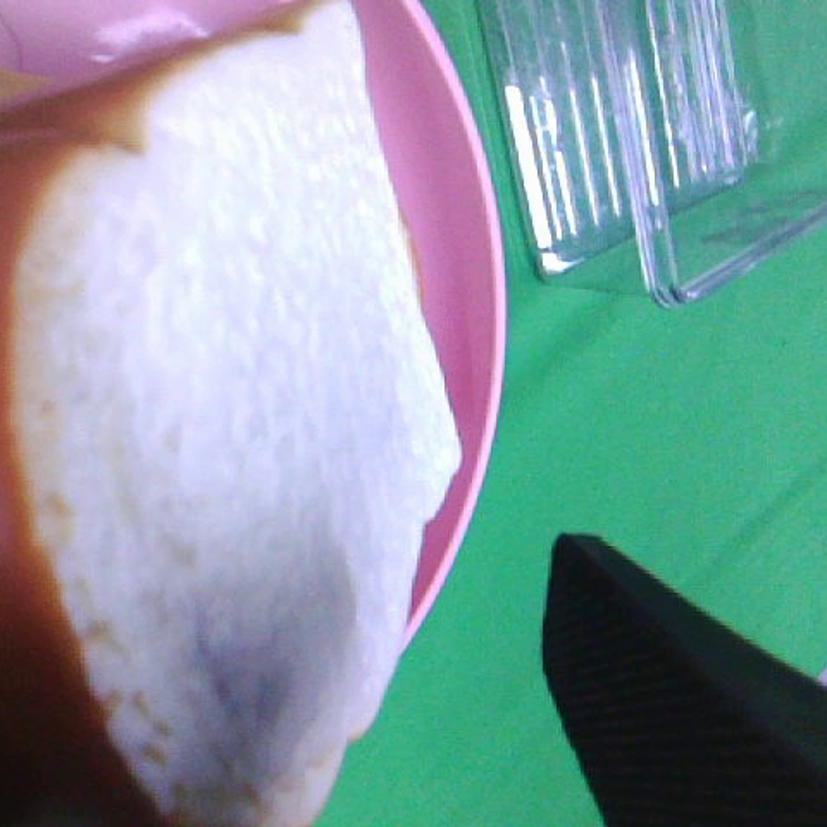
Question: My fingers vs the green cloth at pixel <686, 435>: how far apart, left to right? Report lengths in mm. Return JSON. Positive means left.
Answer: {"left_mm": -146}

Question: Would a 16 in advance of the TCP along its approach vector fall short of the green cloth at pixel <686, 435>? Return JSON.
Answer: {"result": false}

